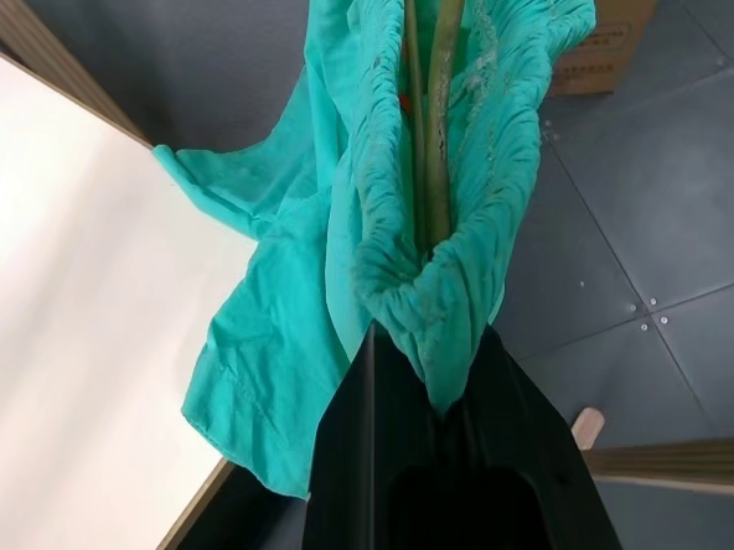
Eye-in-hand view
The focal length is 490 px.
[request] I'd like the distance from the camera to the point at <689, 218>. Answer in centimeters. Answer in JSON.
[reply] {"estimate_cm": 104.5}
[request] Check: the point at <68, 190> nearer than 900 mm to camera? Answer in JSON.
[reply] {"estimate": true}
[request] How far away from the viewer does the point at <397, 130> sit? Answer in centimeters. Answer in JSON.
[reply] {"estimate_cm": 9.4}
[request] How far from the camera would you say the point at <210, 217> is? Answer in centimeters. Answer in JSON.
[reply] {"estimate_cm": 32.4}
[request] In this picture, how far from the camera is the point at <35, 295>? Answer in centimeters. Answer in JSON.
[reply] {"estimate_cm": 32.3}
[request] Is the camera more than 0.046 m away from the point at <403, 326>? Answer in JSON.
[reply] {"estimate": true}
